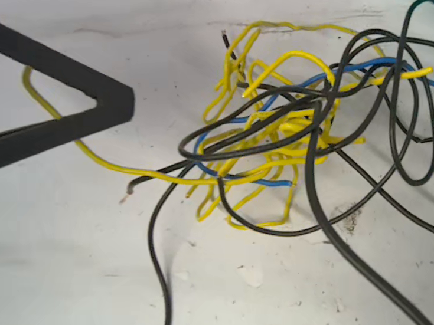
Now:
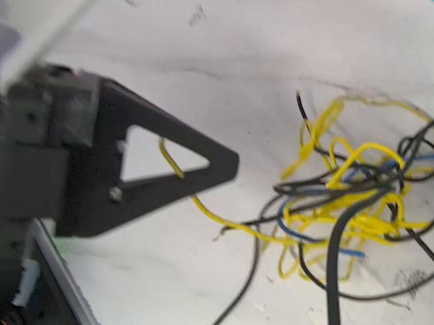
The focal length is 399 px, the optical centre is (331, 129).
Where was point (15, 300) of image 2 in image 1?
out of view
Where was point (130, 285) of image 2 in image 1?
[25, 281]
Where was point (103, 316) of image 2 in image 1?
out of view
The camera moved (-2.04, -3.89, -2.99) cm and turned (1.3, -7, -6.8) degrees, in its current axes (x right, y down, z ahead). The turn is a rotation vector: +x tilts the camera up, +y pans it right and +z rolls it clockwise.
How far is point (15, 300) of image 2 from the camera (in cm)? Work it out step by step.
Match in image 1: out of view, so can't triangulate
Depth by eye ≈ 32.8 cm
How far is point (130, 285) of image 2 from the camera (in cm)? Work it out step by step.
Match in image 1: (25, 281)
Lens distortion: small, but non-square pixels can throw off triangulation
Depth by eye ≈ 32.2 cm
